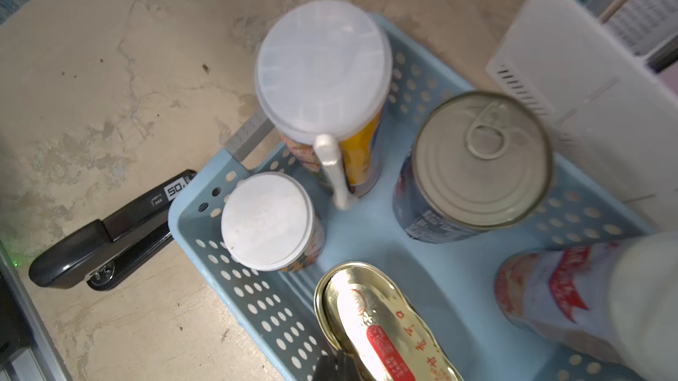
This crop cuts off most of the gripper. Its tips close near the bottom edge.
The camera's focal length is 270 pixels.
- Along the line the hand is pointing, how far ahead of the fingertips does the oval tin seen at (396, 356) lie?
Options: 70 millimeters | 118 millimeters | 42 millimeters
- 70 millimeters
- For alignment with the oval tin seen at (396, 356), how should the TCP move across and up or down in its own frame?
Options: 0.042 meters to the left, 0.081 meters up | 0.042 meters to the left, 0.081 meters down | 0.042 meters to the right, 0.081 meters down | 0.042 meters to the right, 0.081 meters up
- 0.042 meters to the right, 0.081 meters down
